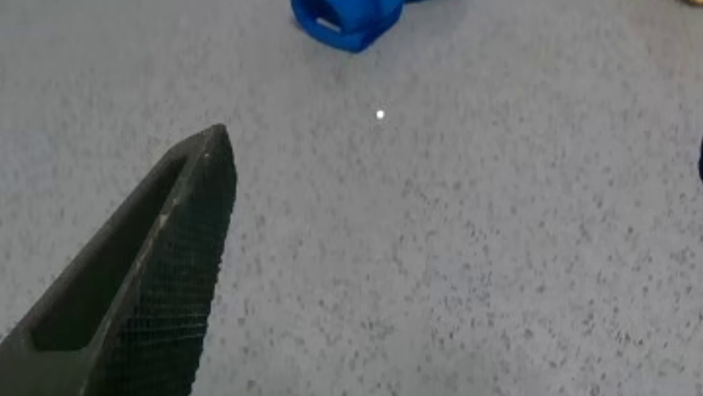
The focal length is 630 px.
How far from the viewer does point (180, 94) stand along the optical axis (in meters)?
0.47

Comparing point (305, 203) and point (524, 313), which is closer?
point (524, 313)

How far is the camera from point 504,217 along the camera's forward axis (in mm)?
358

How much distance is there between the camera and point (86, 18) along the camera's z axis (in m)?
0.56

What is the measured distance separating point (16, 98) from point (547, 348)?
0.42 m

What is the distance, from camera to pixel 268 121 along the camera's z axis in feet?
1.44

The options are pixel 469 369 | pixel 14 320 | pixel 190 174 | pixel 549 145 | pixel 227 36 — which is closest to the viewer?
pixel 190 174

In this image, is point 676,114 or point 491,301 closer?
point 491,301

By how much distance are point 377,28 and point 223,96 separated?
0.428 feet

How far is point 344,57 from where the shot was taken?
0.48m

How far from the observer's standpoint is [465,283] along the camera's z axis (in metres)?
0.33

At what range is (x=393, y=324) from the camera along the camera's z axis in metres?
0.32

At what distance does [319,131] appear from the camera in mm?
427

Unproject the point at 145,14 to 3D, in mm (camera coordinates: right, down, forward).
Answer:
(-176, -160, 559)

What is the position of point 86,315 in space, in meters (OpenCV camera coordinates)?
(-0.033, 0.015, 0.084)

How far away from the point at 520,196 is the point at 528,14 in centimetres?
20.7

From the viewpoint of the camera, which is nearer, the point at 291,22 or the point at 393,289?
the point at 393,289

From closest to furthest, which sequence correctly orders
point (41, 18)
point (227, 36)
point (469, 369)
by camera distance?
point (469, 369)
point (227, 36)
point (41, 18)

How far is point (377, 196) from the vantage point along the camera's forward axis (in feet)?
1.25

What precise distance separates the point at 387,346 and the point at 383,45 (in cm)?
26.3

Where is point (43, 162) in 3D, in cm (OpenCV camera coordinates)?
(-19.9, -2.4, 43.3)

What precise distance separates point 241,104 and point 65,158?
0.12 meters
